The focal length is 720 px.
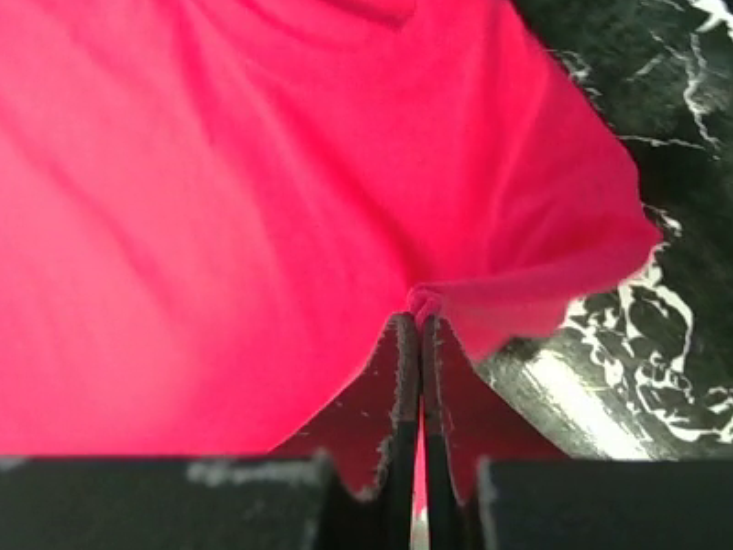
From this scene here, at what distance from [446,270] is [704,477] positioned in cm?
29.8

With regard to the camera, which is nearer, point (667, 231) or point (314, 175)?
point (667, 231)

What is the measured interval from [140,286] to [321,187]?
0.458 feet

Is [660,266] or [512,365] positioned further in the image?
[512,365]

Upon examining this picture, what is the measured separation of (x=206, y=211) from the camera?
1.271 ft

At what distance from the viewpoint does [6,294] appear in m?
0.479

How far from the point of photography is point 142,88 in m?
0.389

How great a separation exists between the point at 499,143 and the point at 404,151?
1.84 inches

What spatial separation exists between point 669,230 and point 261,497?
0.282m

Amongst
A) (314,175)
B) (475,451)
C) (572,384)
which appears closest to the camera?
(475,451)

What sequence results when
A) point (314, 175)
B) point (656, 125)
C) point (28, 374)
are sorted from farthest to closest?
point (28, 374)
point (314, 175)
point (656, 125)

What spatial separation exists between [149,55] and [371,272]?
16.6 cm

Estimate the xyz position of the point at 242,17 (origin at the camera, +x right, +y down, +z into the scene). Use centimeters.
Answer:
(-5.8, -12.3, 34.2)

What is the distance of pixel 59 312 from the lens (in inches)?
18.10

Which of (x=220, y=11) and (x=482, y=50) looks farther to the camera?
(x=220, y=11)

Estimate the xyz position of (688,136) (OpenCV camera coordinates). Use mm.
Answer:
(127, -55, 272)

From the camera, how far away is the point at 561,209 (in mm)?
289

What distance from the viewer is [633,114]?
280 millimetres

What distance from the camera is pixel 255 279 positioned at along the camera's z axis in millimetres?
382

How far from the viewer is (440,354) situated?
0.393 feet

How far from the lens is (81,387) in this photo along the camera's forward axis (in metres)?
0.467

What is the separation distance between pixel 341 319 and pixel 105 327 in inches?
6.40

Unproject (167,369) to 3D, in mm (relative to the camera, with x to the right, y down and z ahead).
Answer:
(-113, 54, 427)
